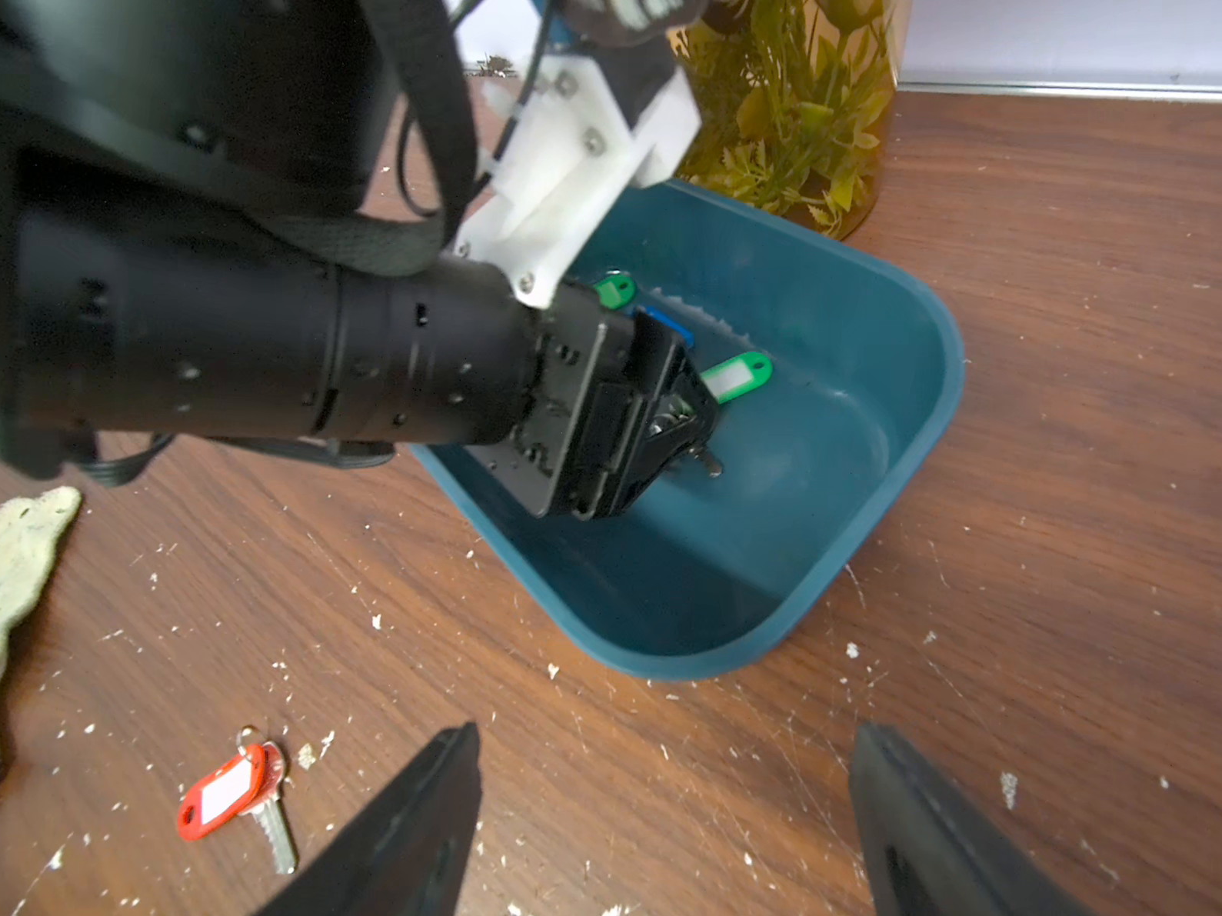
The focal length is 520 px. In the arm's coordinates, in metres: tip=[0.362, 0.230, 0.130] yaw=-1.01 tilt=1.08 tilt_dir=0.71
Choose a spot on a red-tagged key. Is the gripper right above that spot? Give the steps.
Red-tagged key: pixel (228, 790)
Spot straight below the gripper: (724, 799)
Error right in the image ≈ -0.219 m
Error up in the image ≈ 0.003 m
Image right, in the arm's axes = (cos(yaw), sin(yaw)) = (cos(-1.01), sin(-1.01)) = (0.532, -0.847)
Image up, in the arm's axes = (-sin(yaw), cos(yaw)) = (0.847, 0.532)
Move = error right × image right + error up × image up = -0.219 × (0.532, -0.847) + 0.003 × (0.847, 0.532) = (-0.114, 0.187) m
New position = tip + move = (0.362, 0.230) + (-0.114, 0.187) = (0.248, 0.417) m
Distance to move = √((-0.114)² + 0.187²) = 0.219 m
Lined up (within 0.02 m)? 0.219 ≥ 0.02, so no
